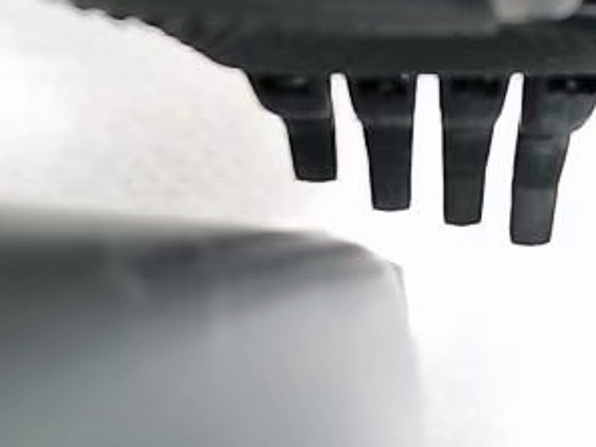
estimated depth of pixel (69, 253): 3.5 in
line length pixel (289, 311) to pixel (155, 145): 15.9 in
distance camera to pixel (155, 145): 19.8 in
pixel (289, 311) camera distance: 4.7 in
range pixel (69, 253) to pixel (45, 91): 17.7 in
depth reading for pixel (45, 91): 19.8 in
